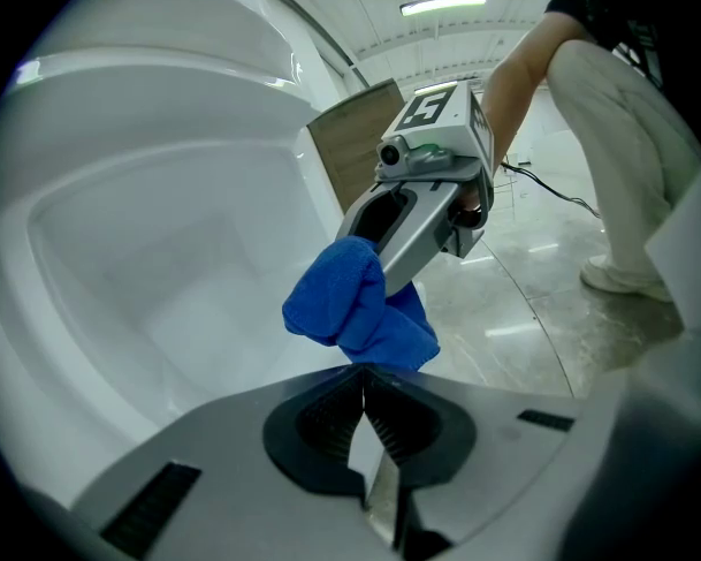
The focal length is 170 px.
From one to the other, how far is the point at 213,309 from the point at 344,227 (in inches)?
9.28

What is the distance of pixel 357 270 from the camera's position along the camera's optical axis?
0.088 m

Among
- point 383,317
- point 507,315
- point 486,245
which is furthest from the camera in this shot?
point 486,245

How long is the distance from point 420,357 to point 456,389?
1.44 inches

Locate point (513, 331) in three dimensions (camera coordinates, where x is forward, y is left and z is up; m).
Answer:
(0.231, -0.289, -0.091)

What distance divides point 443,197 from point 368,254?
65mm

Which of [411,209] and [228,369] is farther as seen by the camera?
[228,369]

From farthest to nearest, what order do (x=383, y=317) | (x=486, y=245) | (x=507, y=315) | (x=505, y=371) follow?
(x=486, y=245)
(x=507, y=315)
(x=505, y=371)
(x=383, y=317)

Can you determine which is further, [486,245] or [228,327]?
[486,245]

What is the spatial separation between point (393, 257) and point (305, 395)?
0.082m

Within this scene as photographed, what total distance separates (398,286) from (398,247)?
0.024m

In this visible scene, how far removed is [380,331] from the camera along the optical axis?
96 millimetres

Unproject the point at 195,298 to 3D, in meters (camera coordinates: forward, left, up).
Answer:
(0.204, 0.224, -0.027)

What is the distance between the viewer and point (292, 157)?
172mm

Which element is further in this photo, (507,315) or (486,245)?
(486,245)

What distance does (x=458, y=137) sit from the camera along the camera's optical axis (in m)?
0.086

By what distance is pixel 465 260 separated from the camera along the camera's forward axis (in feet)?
1.569

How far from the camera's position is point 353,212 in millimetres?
154

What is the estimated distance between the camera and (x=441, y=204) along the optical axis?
0.096 meters

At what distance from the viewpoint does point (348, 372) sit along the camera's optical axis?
0.294 feet

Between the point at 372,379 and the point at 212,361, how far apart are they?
254mm

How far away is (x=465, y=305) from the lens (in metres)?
0.334

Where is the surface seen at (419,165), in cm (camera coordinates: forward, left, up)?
(11.6, -5.4, 9.1)
